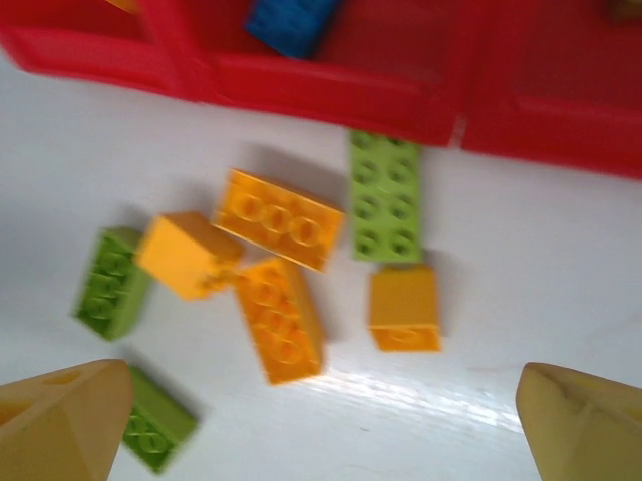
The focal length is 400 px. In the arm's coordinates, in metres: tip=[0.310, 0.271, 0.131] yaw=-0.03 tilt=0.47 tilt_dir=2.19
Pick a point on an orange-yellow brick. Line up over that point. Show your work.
Orange-yellow brick: pixel (404, 320)
Where the gripper would land: (383, 293)
Error right in the image: about 0.010 m
Error up in the image: about -0.010 m
Image right, in the arm's axes = (cos(yaw), sin(yaw)) = (cos(-0.03), sin(-0.03)) = (1.000, -0.030)
Image up, in the arm's axes = (-sin(yaw), cos(yaw)) = (0.030, 1.000)
Move = error right * image right + error up * image up = 0.010 * (1.000, -0.030) + (-0.010) * (0.030, 1.000) = (0.010, -0.010) m
Goal = tip + move = (0.310, 0.271) + (0.010, -0.010) = (0.320, 0.261) m
Distance to move = sqrt(0.010^2 + (-0.010)^2) = 0.014 m
Lined up to begin with (within 0.02 m)? 0.014 < 0.02, so yes
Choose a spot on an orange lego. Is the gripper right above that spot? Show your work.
Orange lego: pixel (275, 217)
Where the gripper would land: (383, 293)
Error right in the image: about -0.054 m
Error up in the image: about 0.034 m
Image right, in the arm's axes = (cos(yaw), sin(yaw)) = (cos(-0.03), sin(-0.03)) = (1.000, -0.030)
Image up, in the arm's axes = (-sin(yaw), cos(yaw)) = (0.030, 1.000)
Move = error right * image right + error up * image up = -0.054 * (1.000, -0.030) + 0.034 * (0.030, 1.000) = (-0.053, 0.036) m
Goal = tip + move = (0.310, 0.271) + (-0.053, 0.036) = (0.257, 0.307) m
Distance to move = sqrt((-0.053)^2 + 0.036^2) = 0.064 m
Lined up (within 0.02 m)? 0.064 >= 0.02, so no
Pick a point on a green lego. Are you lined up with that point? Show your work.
Green lego: pixel (386, 229)
Where the gripper would land: (383, 293)
Error right in the image: about 0.001 m
Error up in the image: about 0.029 m
Image right, in the arm's axes = (cos(yaw), sin(yaw)) = (cos(-0.03), sin(-0.03)) = (1.000, -0.030)
Image up, in the arm's axes = (-sin(yaw), cos(yaw)) = (0.030, 1.000)
Move = error right * image right + error up * image up = 0.001 * (1.000, -0.030) + 0.029 * (0.030, 1.000) = (0.002, 0.029) m
Goal = tip + move = (0.310, 0.271) + (0.002, 0.029) = (0.312, 0.300) m
Distance to move = sqrt(0.002^2 + 0.029^2) = 0.029 m
Lined up (within 0.02 m)? 0.029 >= 0.02, so no
